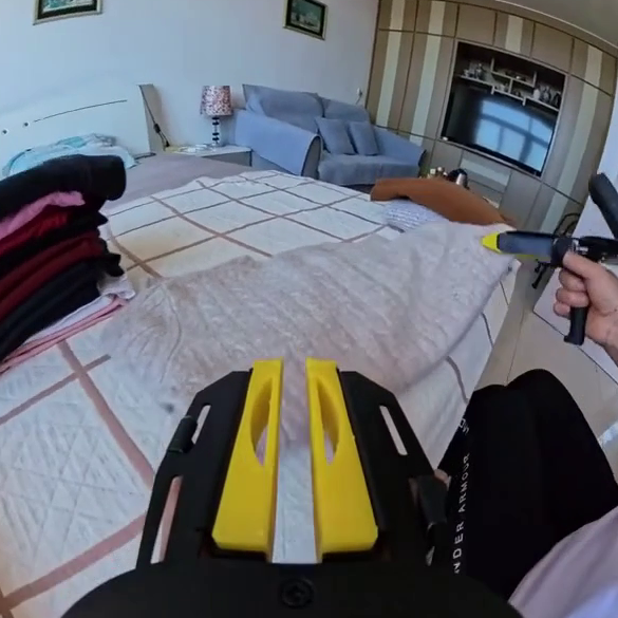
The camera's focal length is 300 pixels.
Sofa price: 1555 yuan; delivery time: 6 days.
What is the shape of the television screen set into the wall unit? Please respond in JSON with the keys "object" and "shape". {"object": "television screen", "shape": "rectangular"}
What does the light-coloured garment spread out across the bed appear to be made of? It appears to be made of knitted yarn.
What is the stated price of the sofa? 1555 yuan
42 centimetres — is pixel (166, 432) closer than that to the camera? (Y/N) Y
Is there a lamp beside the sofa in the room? Yes, a lamp stands on a small table beside the sofa.
